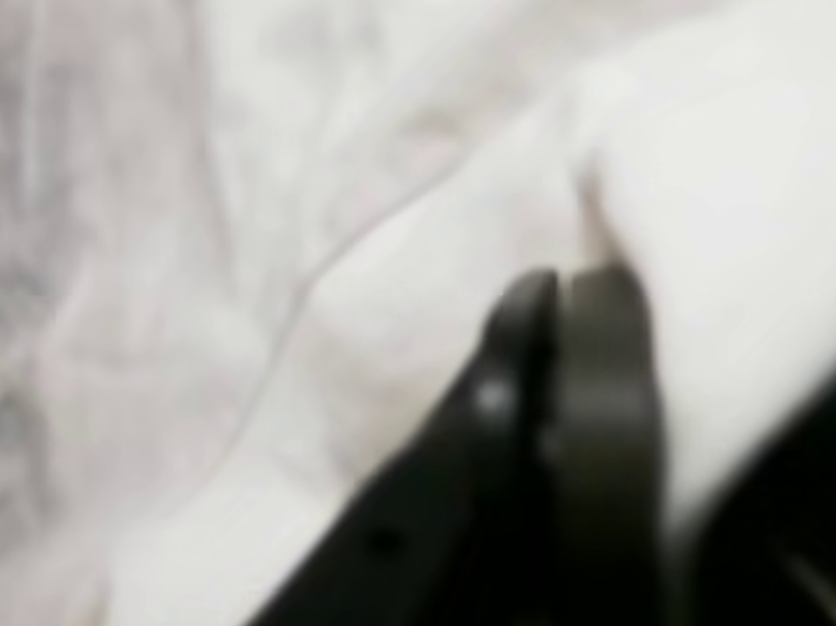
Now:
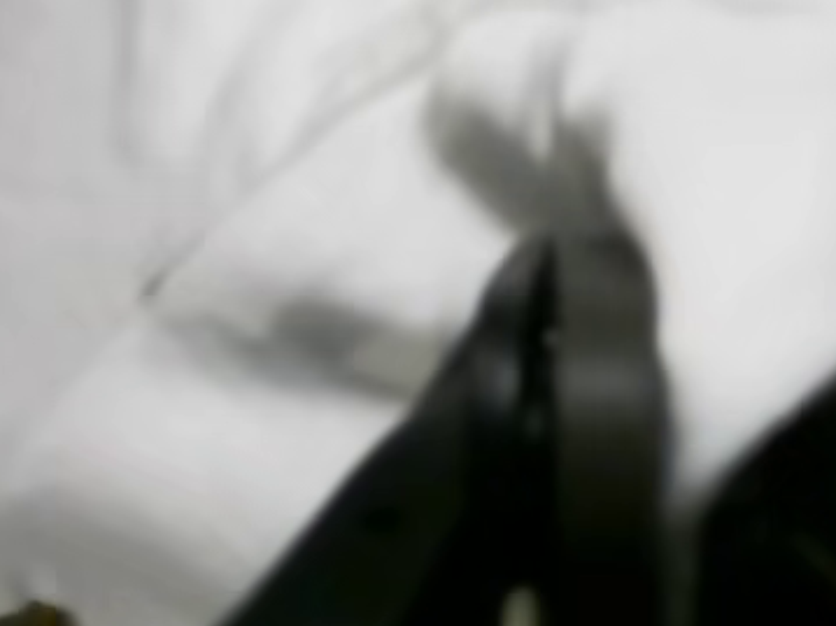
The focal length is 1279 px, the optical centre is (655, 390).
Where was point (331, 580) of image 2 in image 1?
on the gripper
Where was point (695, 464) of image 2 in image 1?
moved
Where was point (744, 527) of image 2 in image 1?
on the gripper
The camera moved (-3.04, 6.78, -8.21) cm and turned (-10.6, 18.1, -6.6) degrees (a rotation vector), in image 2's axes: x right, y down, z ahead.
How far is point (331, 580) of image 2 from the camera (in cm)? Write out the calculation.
In image 1: it moves with the camera, so can't triangulate
Depth: about 7.8 cm
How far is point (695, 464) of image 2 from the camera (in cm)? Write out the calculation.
In image 1: it moved, so can't triangulate
Depth: about 9.4 cm
